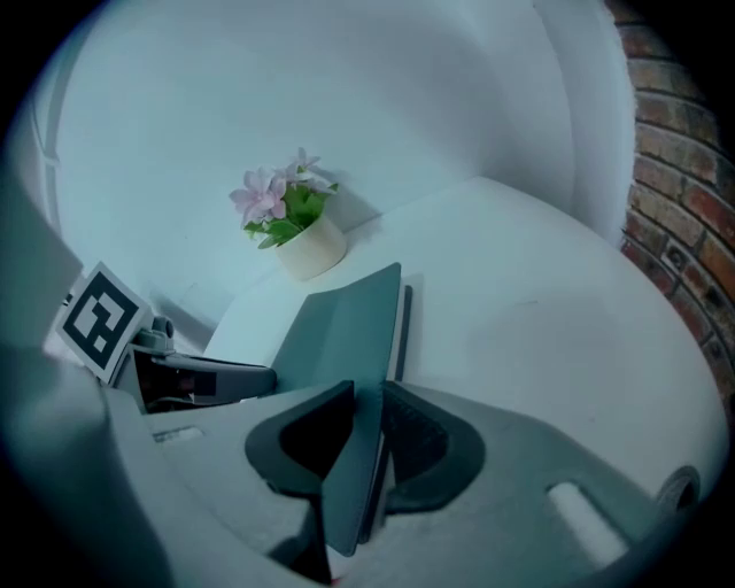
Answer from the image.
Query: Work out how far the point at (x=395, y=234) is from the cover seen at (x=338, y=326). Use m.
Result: ~0.184 m
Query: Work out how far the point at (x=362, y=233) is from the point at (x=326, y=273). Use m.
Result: ~0.114 m
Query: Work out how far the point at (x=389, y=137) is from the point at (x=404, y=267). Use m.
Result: ~0.263 m
